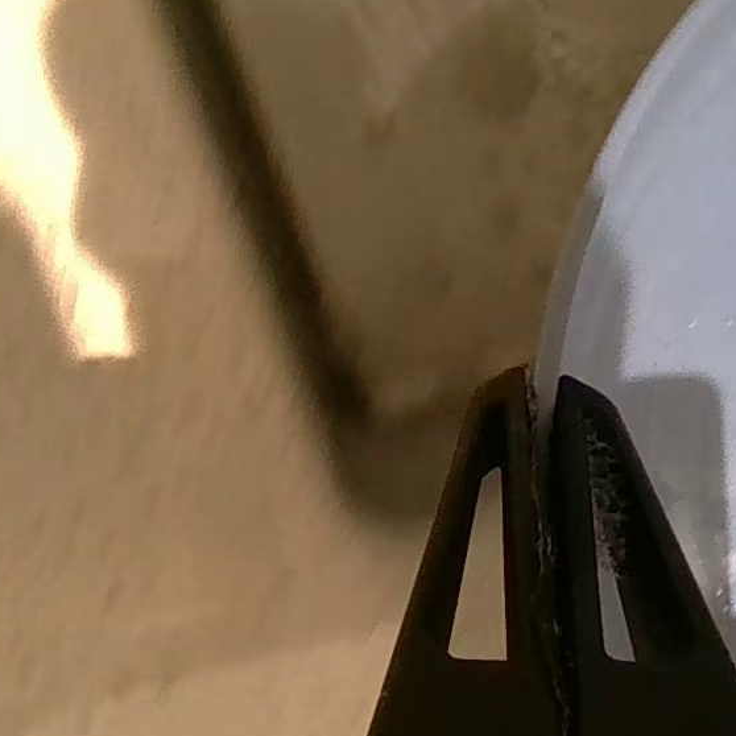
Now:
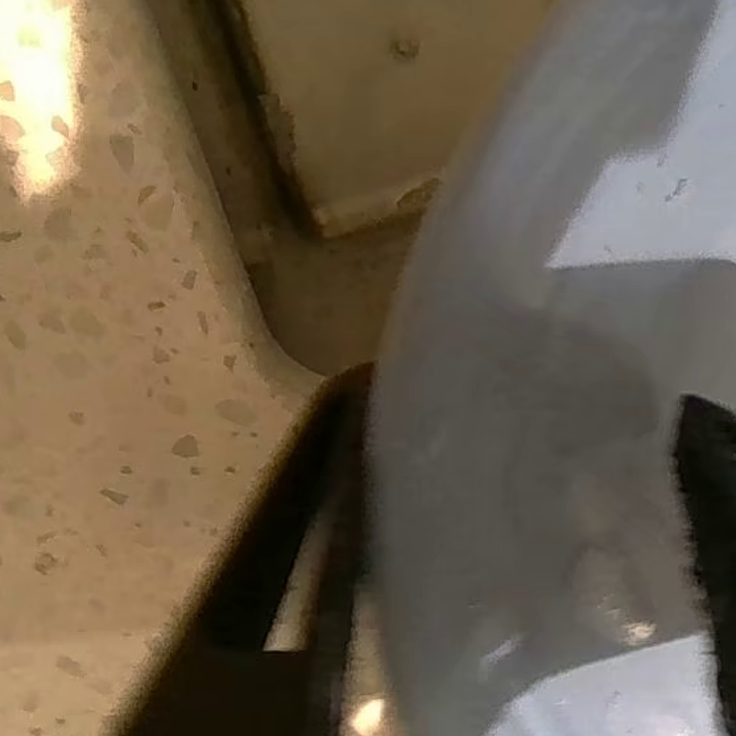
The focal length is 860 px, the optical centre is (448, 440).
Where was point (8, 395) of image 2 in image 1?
[142, 549]
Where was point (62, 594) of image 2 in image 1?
[177, 716]
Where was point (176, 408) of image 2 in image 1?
[271, 555]
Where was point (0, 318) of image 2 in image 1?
[139, 489]
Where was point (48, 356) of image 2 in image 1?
[173, 517]
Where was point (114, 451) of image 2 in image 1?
[222, 592]
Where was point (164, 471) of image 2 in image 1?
[261, 608]
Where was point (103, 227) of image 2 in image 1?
[217, 416]
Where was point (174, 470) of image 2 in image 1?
[269, 606]
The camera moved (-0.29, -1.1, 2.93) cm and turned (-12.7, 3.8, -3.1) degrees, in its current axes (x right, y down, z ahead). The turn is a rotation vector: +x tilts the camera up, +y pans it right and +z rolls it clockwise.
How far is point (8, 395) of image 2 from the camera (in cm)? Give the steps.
Match in image 1: (142, 549)
Lens distortion: small
With the camera's turn undone = (142, 549) rotated by (12.7, -3.8, 3.1) degrees = (76, 339)
Shift in x = 76 - 8 = 68 px
Pixels from centre = 76 - 448 = -372 px
Depth = (focal length · move right - pixels from centre · move ahead) / shift = (860 · (-0.29) - (-372) · 2.93) / 68 = (-249.4 - (-1089.96)) / 68 = 840.56 / 68 = 12.4 cm
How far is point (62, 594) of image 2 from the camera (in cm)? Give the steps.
Match in image 1: (177, 716)
Lens distortion: small
With the camera's turn undone = (177, 716) rotated by (12.7, -3.8, 3.1) degrees = (117, 505)
Shift in y = 505 - 594 = -89 px
Pixels from centre = 505 - 440 = 65 px
Depth = (focal length · move down - pixels from centre · move ahead) / shift = (860 · (-1.1) - 65 · 2.93) / (-89) = (-946 - 190.45) / (-89) = -1136.45 / (-89) = 12.8 cm
